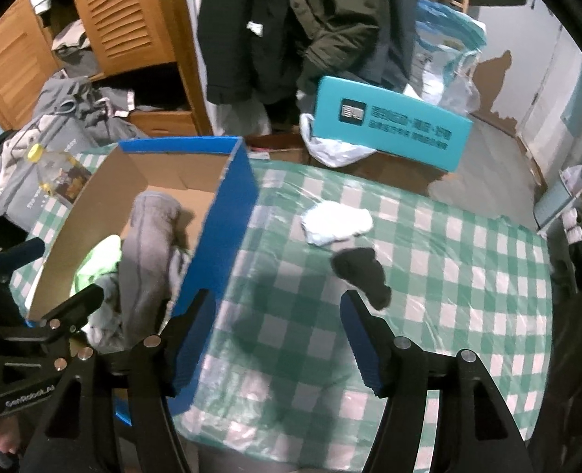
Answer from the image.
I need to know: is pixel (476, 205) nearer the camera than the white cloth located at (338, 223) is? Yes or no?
No.
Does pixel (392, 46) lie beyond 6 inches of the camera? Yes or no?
Yes.
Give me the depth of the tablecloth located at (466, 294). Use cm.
29.3 centimeters.
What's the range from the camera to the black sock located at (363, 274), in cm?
27.9 centimeters.
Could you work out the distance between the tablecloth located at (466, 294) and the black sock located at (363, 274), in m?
0.187 meters.
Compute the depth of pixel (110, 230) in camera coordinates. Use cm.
31.1 centimeters.
